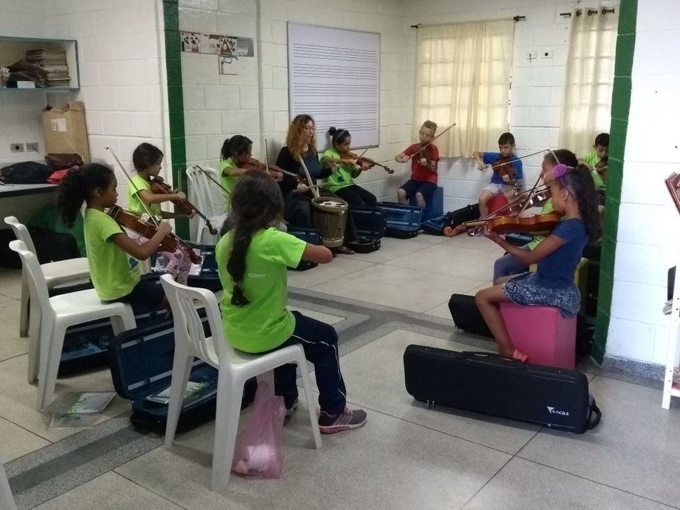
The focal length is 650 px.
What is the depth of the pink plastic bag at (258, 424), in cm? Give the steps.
Edges: (271, 383), (255, 477)
Physical span ~ 33.4 cm
Span in the image = sqrt((271 - 255)**2 + (477 - 383)**2) = 95 px
Depth = focal length * physical span / span in the image = 650 * 33.4 / 95 = 228.5 cm
